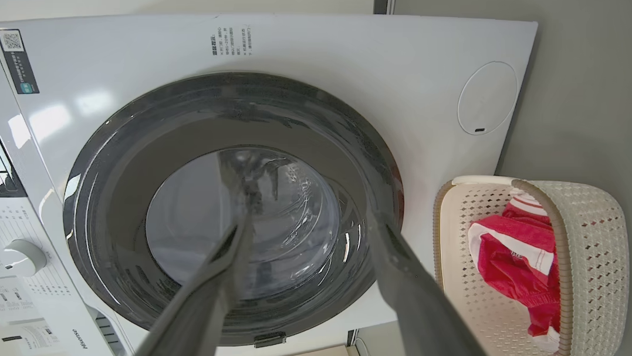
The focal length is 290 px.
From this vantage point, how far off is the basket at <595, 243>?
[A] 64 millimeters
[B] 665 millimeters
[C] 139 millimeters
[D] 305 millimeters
[D]
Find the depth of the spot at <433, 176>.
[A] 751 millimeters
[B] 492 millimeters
[B]
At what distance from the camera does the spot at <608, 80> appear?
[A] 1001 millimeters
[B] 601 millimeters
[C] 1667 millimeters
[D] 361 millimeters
[D]
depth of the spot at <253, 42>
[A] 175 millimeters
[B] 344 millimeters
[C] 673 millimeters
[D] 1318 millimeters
[B]
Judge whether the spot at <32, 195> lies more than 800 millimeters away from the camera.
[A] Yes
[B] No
[B]
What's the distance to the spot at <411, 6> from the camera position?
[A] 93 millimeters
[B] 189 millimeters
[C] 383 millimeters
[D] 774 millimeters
[D]
